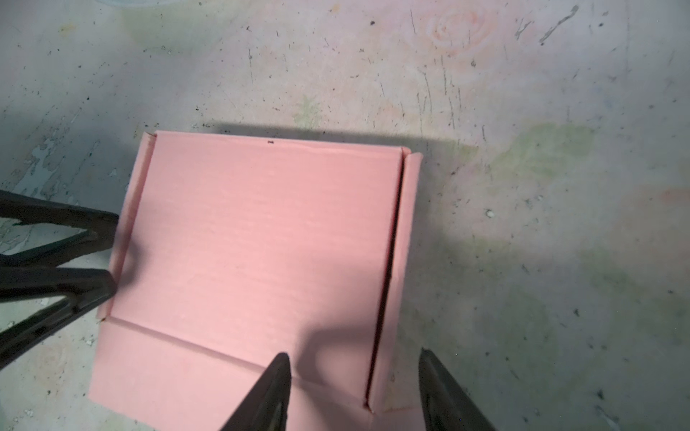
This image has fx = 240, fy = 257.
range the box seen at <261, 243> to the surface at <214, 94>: 0.15 metres
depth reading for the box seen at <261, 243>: 0.12 metres
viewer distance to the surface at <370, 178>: 0.11 metres
